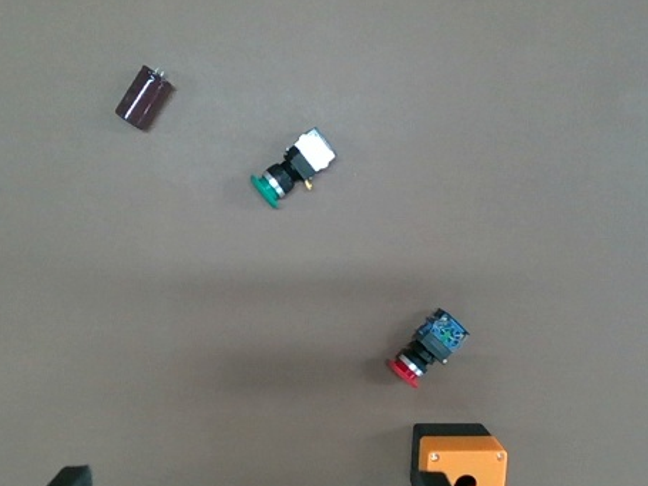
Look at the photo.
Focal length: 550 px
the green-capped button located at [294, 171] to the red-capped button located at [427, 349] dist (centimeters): 22
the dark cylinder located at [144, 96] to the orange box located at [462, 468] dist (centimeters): 46
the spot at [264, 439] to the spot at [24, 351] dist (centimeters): 26
